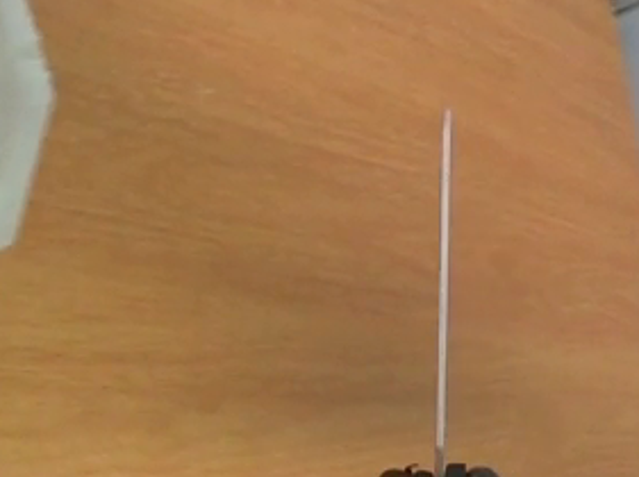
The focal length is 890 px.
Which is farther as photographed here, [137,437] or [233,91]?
[233,91]

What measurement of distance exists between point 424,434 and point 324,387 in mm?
81

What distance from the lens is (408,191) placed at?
0.566m

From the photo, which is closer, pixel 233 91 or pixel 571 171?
pixel 233 91

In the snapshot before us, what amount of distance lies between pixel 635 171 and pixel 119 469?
610mm

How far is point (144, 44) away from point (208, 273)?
11.8 cm

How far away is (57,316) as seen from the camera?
14.90 inches

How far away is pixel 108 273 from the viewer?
1.311 ft

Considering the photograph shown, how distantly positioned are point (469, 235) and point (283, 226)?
0.171 metres

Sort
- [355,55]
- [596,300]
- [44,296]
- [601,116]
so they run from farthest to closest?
[601,116]
[596,300]
[355,55]
[44,296]

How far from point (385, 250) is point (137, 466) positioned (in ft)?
0.679

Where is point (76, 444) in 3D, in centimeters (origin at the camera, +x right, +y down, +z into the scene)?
(-9.5, 8.1, 37.0)

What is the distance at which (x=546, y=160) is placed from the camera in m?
0.707

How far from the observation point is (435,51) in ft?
2.081

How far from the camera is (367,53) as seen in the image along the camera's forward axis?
0.575 m

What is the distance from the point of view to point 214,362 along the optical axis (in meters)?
0.427

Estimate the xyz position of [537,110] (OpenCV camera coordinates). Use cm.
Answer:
(18.2, -10.7, 72.2)

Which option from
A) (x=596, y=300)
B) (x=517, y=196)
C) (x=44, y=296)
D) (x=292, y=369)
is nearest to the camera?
(x=44, y=296)

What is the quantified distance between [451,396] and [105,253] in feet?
0.785

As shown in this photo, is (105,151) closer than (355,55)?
Yes

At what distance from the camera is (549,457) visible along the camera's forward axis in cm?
59.7

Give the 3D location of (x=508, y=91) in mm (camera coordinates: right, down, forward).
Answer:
(150, -116, 692)

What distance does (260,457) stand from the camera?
16.92 inches
